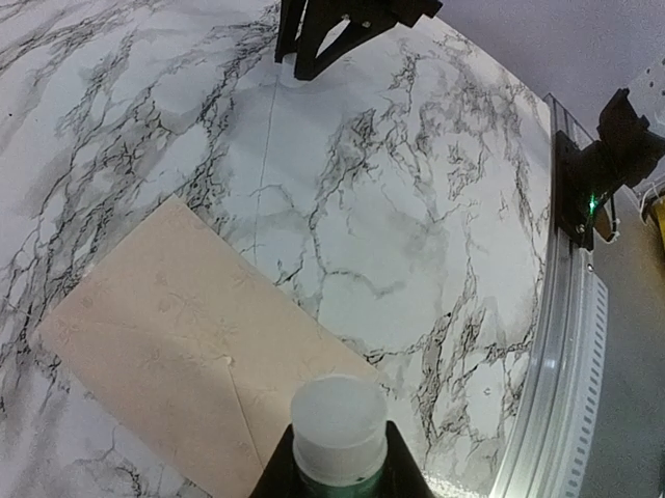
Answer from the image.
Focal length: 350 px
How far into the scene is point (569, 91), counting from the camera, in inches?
19 in

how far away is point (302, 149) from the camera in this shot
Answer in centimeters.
24 cm

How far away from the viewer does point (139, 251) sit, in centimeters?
17 cm

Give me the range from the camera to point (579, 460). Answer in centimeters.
23 cm

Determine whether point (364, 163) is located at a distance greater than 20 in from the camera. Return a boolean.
False

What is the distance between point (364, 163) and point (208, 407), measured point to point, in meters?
0.19 m

